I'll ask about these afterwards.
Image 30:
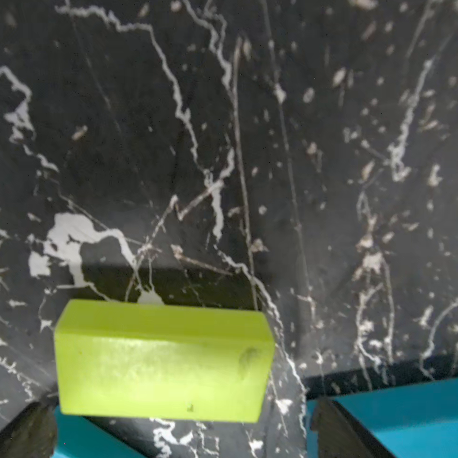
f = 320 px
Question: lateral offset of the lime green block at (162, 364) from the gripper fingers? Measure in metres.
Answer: 0.007m left.

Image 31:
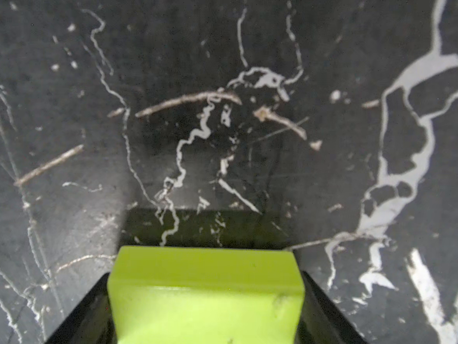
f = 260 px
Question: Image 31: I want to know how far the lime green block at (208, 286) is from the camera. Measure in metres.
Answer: 0.080m.

